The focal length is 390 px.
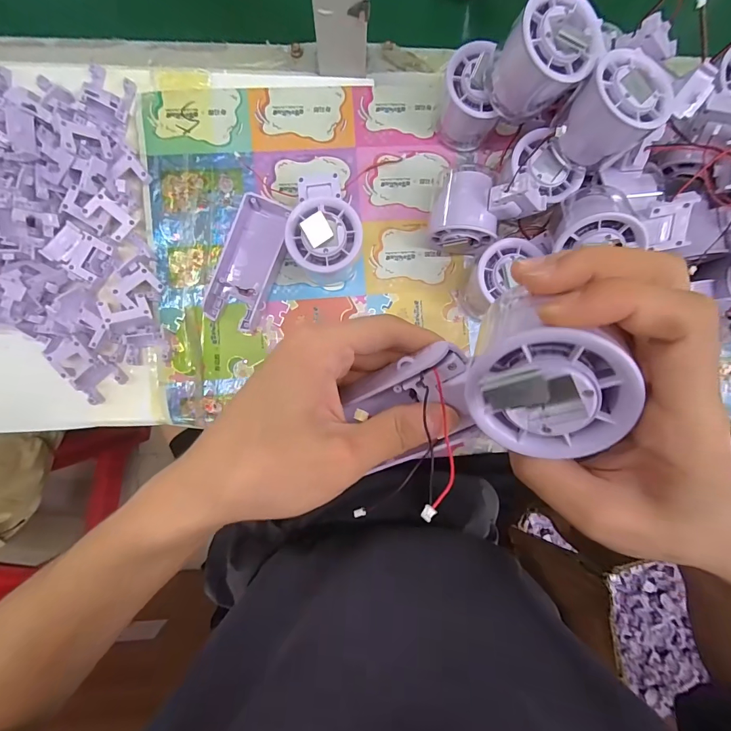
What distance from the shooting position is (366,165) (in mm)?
352

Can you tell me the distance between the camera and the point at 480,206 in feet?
1.021

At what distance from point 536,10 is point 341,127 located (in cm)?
16.5

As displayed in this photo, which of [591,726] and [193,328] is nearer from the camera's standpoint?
[591,726]

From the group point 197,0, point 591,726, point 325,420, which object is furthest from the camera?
point 197,0

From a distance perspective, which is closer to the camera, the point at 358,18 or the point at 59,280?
the point at 358,18

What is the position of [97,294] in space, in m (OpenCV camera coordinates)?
(-0.230, -0.061, 0.336)

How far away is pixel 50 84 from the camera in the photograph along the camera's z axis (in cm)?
32.7

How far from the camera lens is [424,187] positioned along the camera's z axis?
356 millimetres

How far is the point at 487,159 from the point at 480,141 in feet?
0.056

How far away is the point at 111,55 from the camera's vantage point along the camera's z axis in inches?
14.07

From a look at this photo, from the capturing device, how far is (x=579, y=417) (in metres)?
0.146

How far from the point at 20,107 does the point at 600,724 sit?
0.582 metres

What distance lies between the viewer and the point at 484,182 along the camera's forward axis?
31.0cm

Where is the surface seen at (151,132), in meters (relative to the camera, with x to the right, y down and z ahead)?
(-0.185, -0.202, 0.338)

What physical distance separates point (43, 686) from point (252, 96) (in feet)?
1.395

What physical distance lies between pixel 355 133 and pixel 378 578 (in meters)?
0.398

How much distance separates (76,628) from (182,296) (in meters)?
0.245

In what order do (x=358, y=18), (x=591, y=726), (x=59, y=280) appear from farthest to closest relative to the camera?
(x=59, y=280) → (x=358, y=18) → (x=591, y=726)

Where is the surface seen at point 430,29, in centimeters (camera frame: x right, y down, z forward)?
(7.0, -36.1, 42.0)

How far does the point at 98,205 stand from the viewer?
0.316 meters

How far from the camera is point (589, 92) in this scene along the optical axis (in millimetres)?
265

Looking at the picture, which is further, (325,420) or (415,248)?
(415,248)
